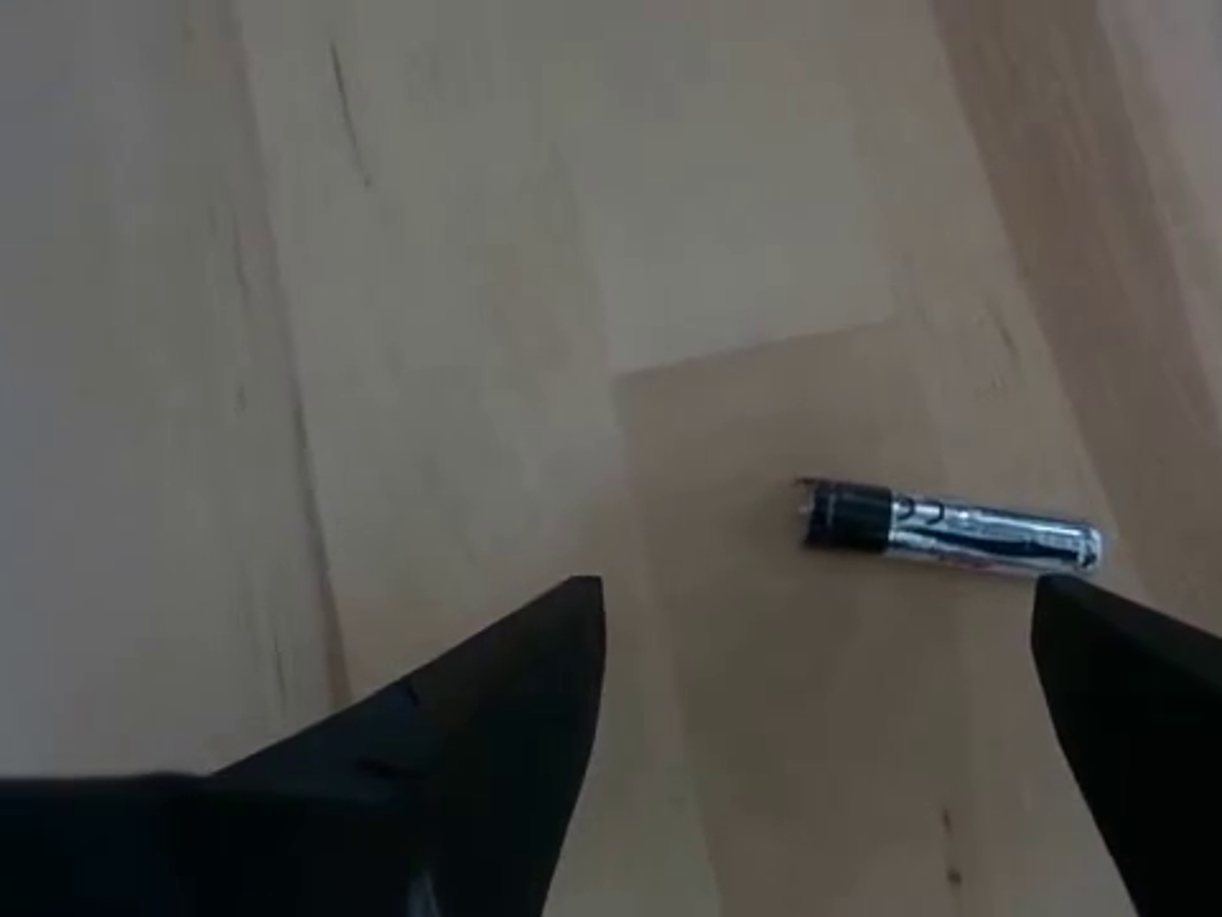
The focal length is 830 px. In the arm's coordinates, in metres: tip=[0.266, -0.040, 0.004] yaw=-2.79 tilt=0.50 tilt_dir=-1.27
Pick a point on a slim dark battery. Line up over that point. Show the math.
Slim dark battery: at (953, 533)
Where the gripper would land: (801, 601)
Gap right in the picture ≈ 0.022 m
Gap up in the picture ≈ 0.010 m
Picture right, in the arm's axes = (cos(yaw), sin(yaw)) = (cos(-2.79), sin(-2.79)) = (-0.939, -0.344)
Picture up, in the arm's axes = (-sin(yaw), cos(yaw)) = (0.344, -0.939)
Move = gap right * picture right + gap up * picture up = 0.022 * (-0.939, -0.344) + 0.010 * (0.344, -0.939) = (-0.017, -0.017) m
New position = tip + move = (0.266, -0.040) + (-0.017, -0.017) = (0.249, -0.057) m
Length of the move = sqrt((-0.017)^2 + (-0.017)^2) = 0.024 m
Already lined up (within 0.02 m)? 0.024 >= 0.02, so no
